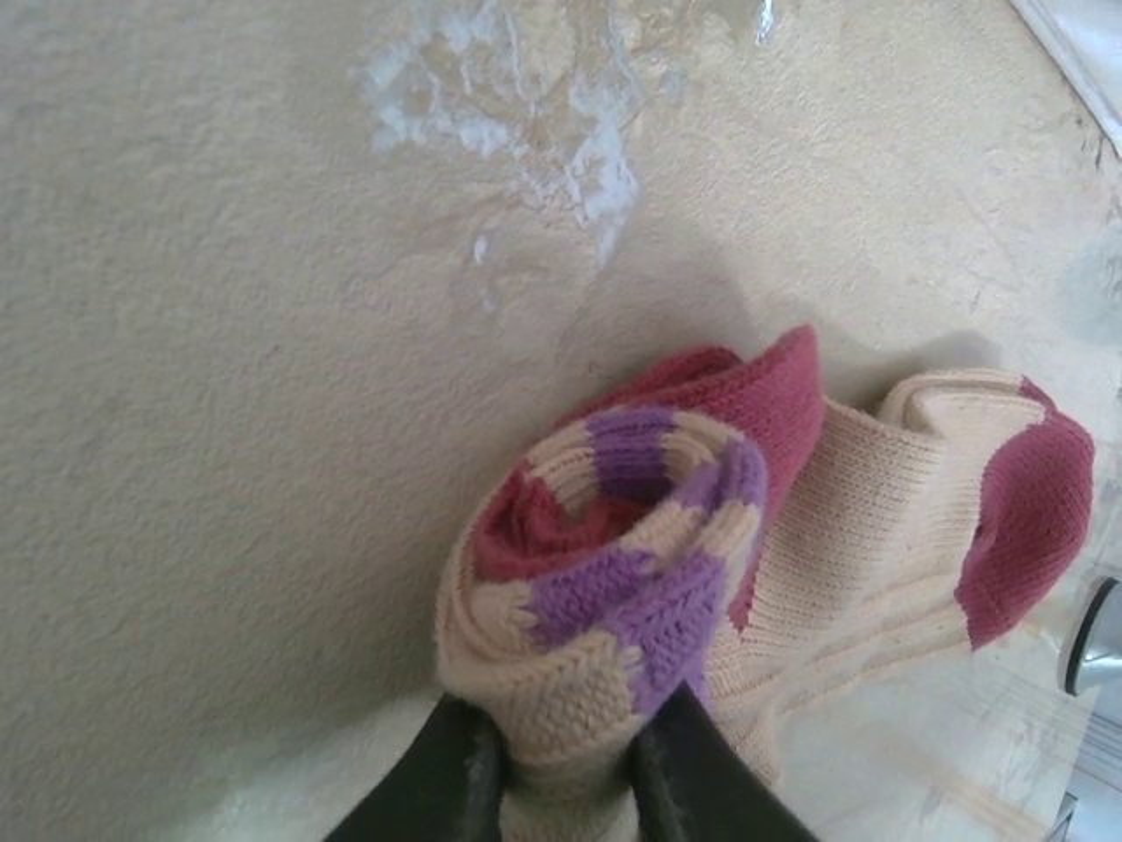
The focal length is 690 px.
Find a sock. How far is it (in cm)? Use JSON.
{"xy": [570, 653], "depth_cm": 6.4}
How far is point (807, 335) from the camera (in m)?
0.10
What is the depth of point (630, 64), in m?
0.09
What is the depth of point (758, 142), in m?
0.11
